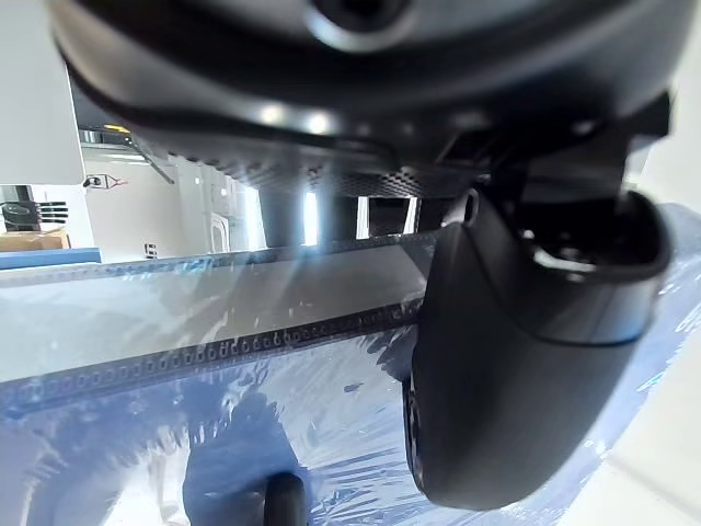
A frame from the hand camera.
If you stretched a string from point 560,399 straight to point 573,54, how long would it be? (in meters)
About 0.049 meters
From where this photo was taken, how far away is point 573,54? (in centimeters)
About 4.0 centimeters
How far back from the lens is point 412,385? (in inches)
About 3.3 inches
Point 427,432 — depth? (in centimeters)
About 7.1 centimeters
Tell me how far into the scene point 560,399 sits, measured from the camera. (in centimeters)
About 5.3 centimeters
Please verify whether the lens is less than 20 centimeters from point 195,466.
Yes
